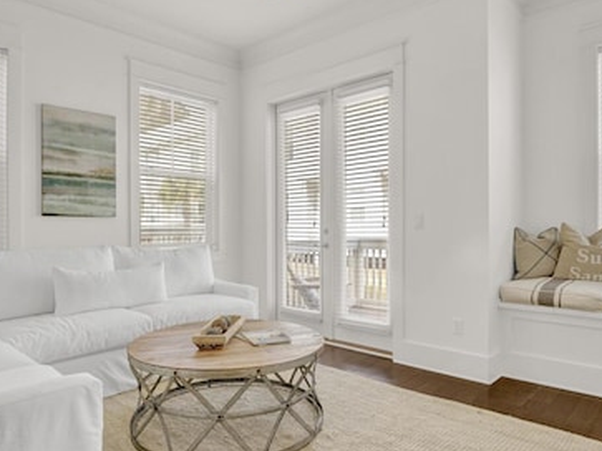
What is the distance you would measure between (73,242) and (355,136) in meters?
2.48

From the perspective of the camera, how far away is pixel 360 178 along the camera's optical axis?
417cm

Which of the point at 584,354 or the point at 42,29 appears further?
the point at 42,29

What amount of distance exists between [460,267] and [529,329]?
620 millimetres

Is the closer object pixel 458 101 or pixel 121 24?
pixel 458 101

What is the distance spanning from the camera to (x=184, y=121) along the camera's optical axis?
465 cm

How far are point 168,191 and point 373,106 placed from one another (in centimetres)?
203

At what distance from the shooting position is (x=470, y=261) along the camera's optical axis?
3.31 meters

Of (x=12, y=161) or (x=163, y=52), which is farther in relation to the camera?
(x=163, y=52)

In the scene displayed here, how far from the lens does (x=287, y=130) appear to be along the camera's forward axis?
477cm

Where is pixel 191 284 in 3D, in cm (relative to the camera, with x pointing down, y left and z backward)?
(48, 90, -397)

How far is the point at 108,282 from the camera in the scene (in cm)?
334

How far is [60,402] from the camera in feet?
4.84

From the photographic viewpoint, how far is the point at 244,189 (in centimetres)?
507

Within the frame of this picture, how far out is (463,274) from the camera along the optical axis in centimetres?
335

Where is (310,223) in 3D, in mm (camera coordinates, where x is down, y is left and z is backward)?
(-23, -97, -4593)

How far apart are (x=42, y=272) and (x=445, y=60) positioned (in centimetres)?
315

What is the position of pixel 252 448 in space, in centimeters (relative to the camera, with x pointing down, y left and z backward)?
(102, 22, -221)

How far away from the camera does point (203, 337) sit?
89.9 inches

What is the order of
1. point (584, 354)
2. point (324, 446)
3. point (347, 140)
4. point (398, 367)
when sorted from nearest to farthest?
point (324, 446), point (584, 354), point (398, 367), point (347, 140)

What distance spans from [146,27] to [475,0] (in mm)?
2725

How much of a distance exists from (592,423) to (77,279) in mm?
3211

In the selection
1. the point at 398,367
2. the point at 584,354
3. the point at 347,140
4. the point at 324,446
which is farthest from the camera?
the point at 347,140
